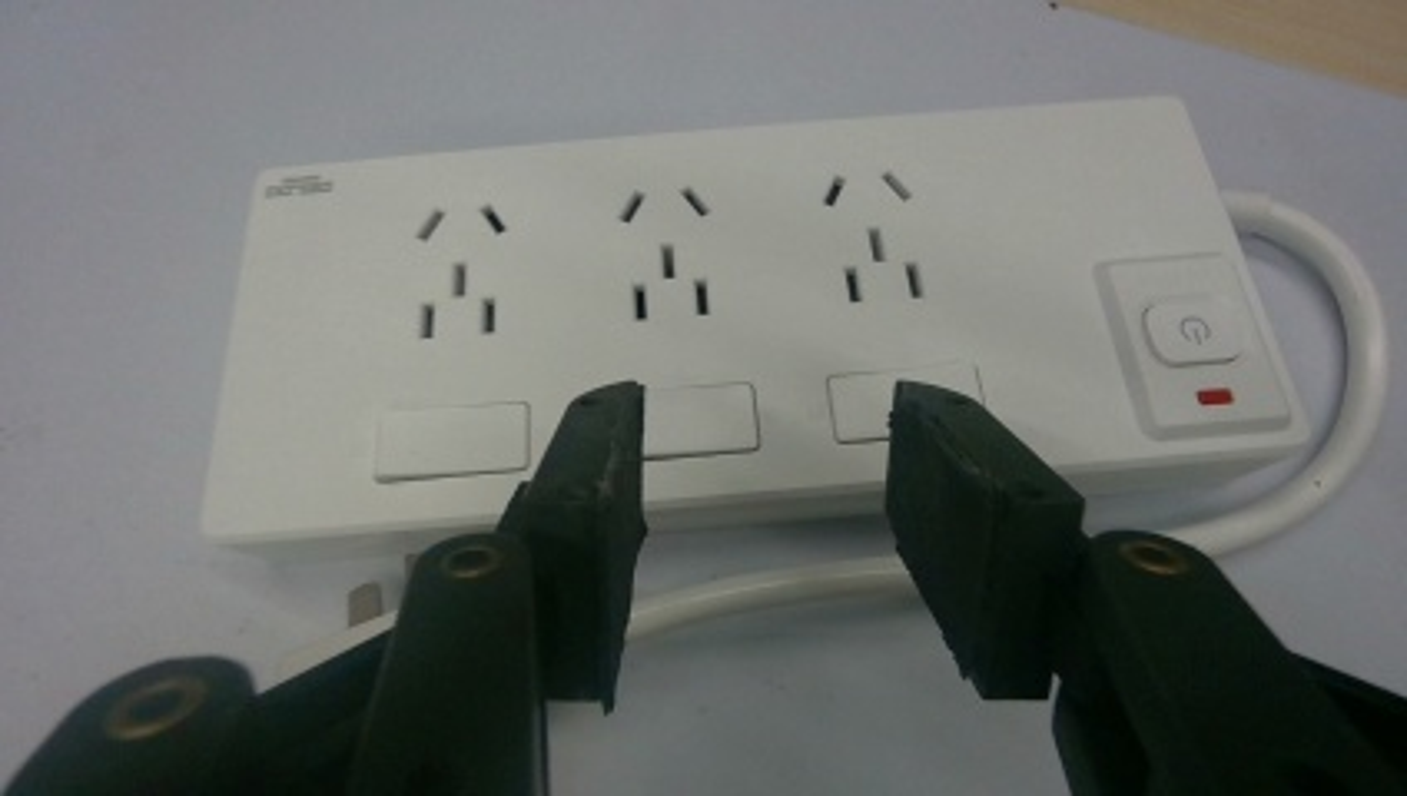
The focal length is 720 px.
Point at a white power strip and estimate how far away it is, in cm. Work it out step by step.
Pixel: (748, 313)
Edge pixels: (227, 368), (1252, 284)
Span in pixels = √((1252 − 227)² + (368 − 284)²) = 1028 px
True span ≈ 20.9 cm
Distance = focal length × true span / span in pixels = 720 × 20.9 / 1028 = 14.6 cm
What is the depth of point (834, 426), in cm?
13.8
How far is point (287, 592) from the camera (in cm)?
15.4
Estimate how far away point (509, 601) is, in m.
0.065
